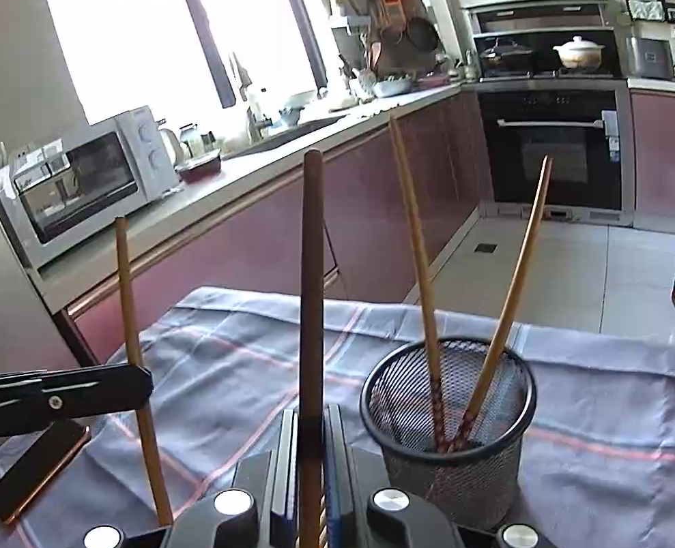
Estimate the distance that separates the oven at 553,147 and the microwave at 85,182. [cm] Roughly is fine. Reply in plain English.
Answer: Straight-line distance, the oven at 553,147 to the microwave at 85,182: 210 centimeters.
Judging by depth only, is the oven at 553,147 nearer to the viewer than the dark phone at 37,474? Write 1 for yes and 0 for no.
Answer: 0
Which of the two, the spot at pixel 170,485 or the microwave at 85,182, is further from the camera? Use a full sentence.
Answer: Checking the spot at pixel 170,485 against the microwave at 85,182, the farther from the camera turns out to be the microwave at 85,182.
